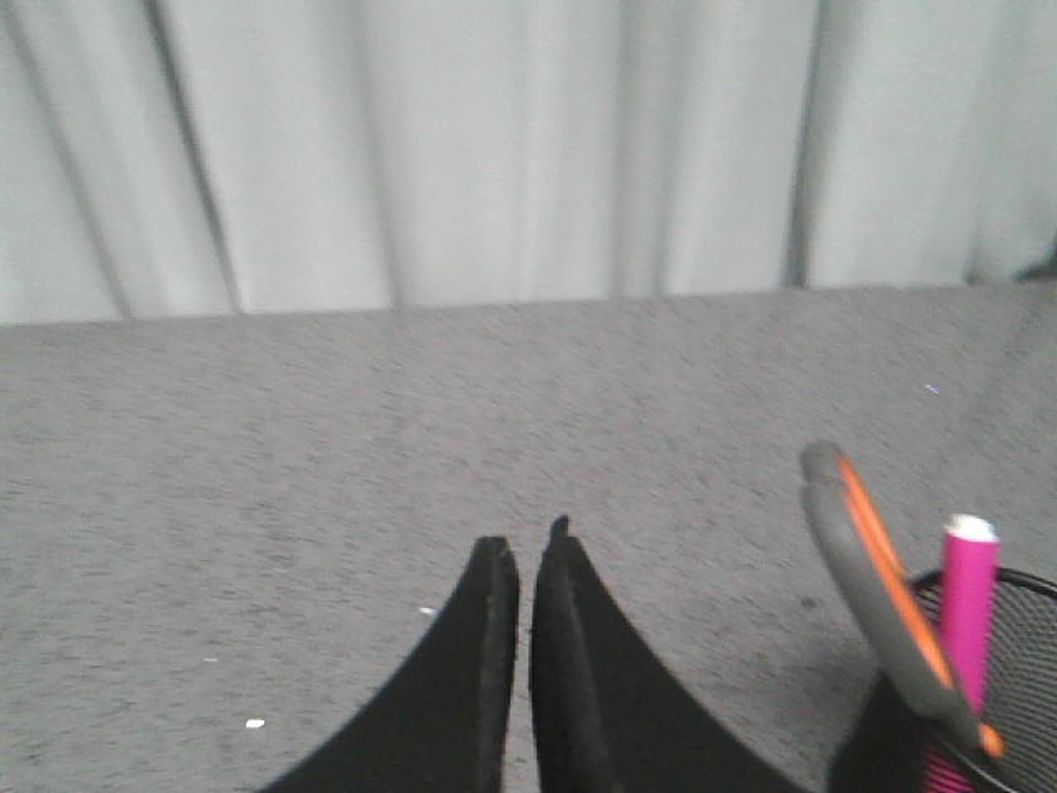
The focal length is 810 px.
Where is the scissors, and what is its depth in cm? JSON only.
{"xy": [849, 529], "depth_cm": 20.8}
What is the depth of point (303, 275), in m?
0.539
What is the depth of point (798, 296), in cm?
60.6
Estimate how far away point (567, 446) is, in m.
0.463
